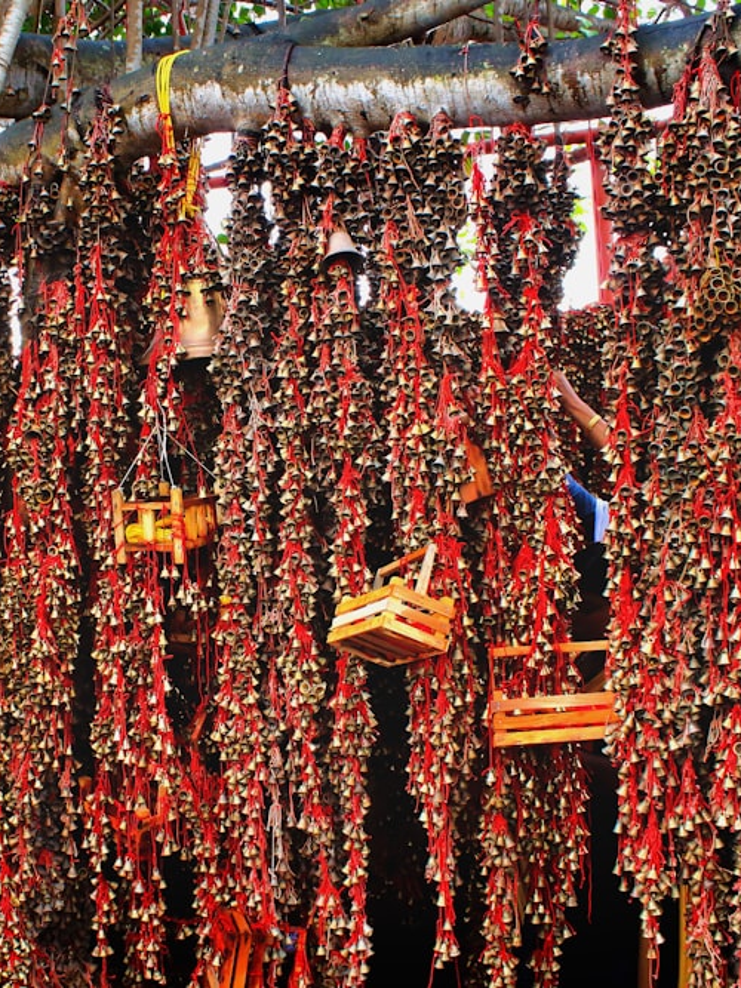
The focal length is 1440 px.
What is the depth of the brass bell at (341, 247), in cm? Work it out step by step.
Endpoints: (330, 232), (362, 270)
Actual size ≈ 15.3 cm
Size in pixels = √((362 − 330)² + (270 − 232)²) = 50 px
Depth = focal length × actual size ÷ size in pixels = 1440 × 15.3 ÷ 50 = 440.6 cm
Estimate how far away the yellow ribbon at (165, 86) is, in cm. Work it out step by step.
Endpoints: (179, 50), (159, 115)
Actual size ≈ 22.9 cm
Size in pixels = √((179 − 159)² + (115 − 50)²) = 68 px
Depth = focal length × actual size ÷ size in pixels = 1440 × 22.9 ÷ 68 = 484.9 cm
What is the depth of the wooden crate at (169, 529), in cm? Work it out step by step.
Endpoints: (112, 523), (216, 523)
Actual size ≈ 33.3 cm
Size in pixels = 216 − 112 = 104 px
Depth = focal length × actual size ÷ size in pixels = 1440 × 33.3 ÷ 104 = 461.1 cm
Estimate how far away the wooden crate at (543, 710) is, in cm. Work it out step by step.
Endpoints: (489, 694), (612, 694)
Actual size ≈ 34.1 cm
Size in pixels = 612 − 489 = 123 px
Depth = focal length × actual size ÷ size in pixels = 1440 × 34.1 ÷ 123 = 399.2 cm
